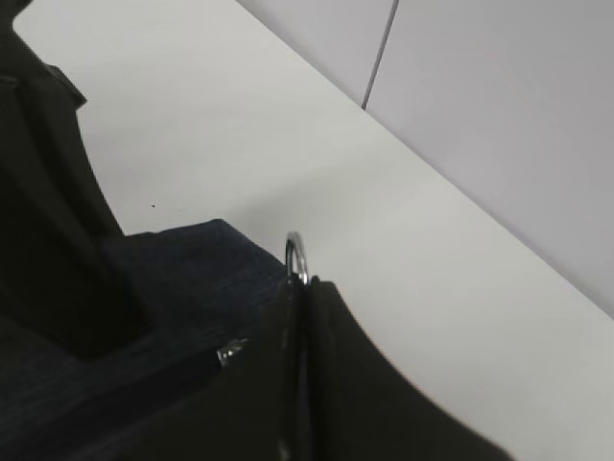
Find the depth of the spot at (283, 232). About 39.6 centimetres
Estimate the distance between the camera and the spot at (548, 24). About 33.5 centimetres
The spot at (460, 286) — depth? About 38.0 centimetres
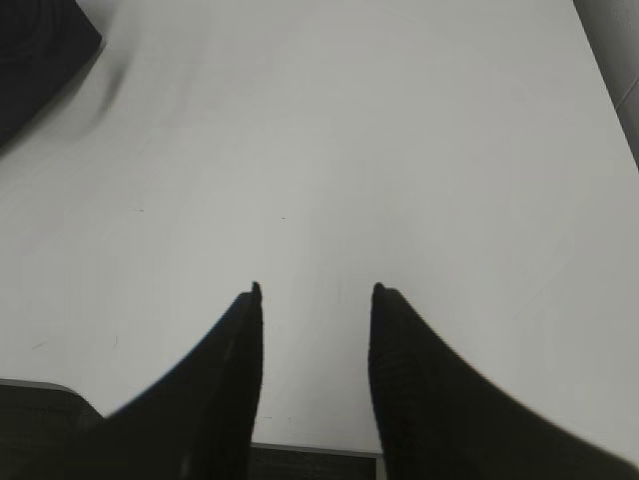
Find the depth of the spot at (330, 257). About 37.9 centimetres
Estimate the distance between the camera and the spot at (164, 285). About 36.2 centimetres
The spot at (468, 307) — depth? About 35.7 centimetres
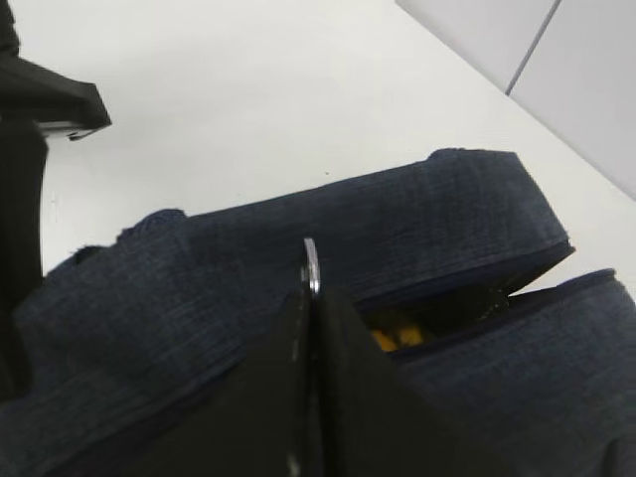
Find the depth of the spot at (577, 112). About 49.8 centimetres
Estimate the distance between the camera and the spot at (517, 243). About 18.0 centimetres
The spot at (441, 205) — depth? About 16.9 centimetres
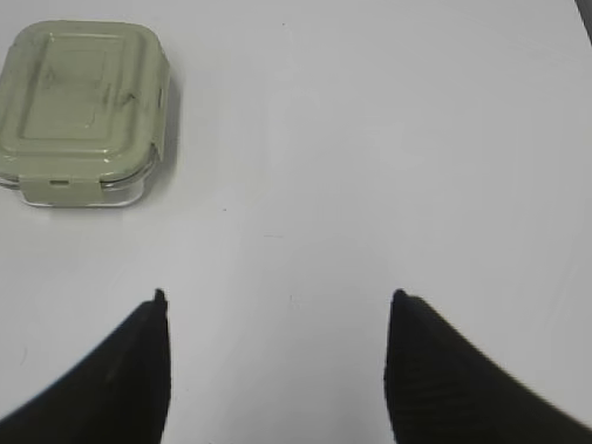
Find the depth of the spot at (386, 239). About 39.1 centimetres
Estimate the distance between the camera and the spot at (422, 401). About 9.9 centimetres
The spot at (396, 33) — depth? About 51.0 centimetres
